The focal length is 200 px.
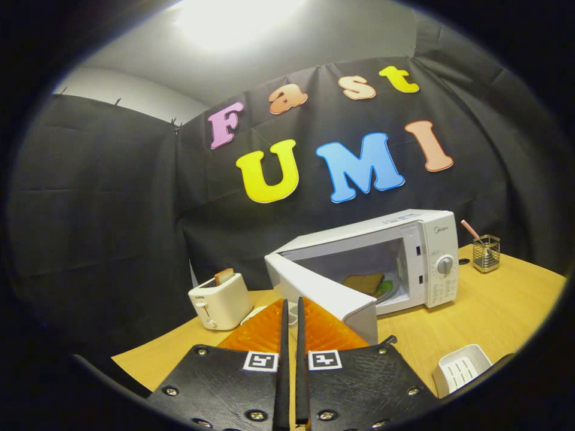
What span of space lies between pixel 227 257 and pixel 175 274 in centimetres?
33.3

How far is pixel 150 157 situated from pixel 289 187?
0.908 metres

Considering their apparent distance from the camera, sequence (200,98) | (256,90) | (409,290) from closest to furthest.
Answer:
1. (409,290)
2. (256,90)
3. (200,98)

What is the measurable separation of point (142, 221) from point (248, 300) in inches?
28.82

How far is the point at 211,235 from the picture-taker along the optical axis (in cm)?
104.2

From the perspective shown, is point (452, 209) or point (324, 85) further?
point (324, 85)

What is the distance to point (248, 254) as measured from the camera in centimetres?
96.5

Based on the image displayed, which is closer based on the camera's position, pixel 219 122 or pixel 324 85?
pixel 324 85

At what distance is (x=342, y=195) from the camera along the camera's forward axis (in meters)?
0.815

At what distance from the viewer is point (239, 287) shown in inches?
24.79

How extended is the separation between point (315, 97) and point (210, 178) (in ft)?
2.586

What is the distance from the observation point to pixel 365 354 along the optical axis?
5.9 centimetres

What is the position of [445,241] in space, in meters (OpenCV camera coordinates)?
(0.309, 0.055, 0.289)

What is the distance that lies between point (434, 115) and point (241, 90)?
232.4 cm

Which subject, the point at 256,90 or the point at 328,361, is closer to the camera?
the point at 328,361

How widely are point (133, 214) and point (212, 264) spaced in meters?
0.559

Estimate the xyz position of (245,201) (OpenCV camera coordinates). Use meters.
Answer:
(-0.211, -0.083, 0.977)

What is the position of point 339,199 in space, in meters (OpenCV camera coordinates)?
(0.224, -0.079, 0.818)

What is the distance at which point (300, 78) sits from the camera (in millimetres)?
912

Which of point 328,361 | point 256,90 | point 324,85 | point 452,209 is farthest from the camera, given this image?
point 256,90

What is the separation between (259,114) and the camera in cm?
98.9

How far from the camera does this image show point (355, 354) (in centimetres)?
6.1

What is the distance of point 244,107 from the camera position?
1.032 metres
